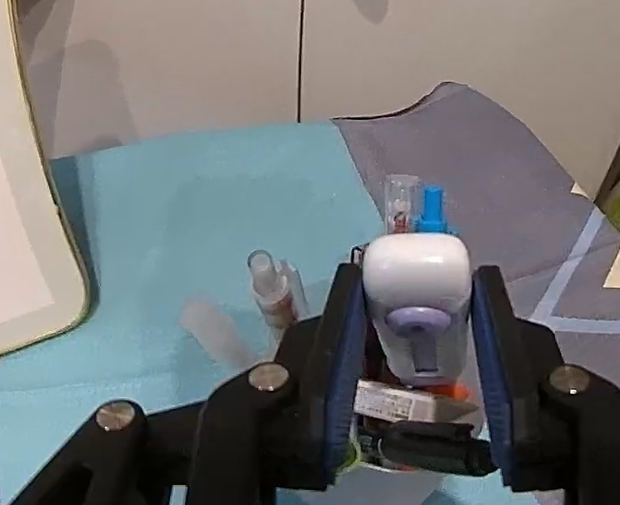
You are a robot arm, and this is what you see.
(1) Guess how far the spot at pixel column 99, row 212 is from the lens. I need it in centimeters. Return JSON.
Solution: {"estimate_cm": 32.9}
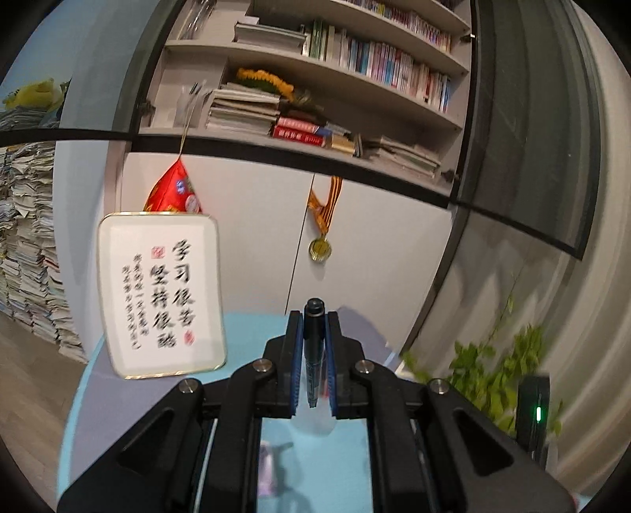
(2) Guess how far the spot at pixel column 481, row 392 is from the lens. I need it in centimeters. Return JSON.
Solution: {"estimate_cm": 48.8}
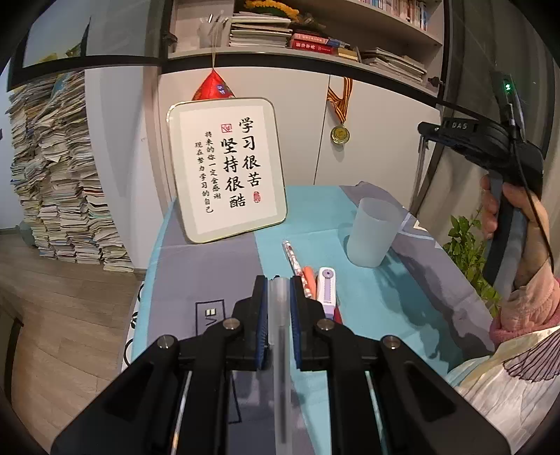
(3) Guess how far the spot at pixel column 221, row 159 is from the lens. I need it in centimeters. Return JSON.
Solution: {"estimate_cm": 33.5}
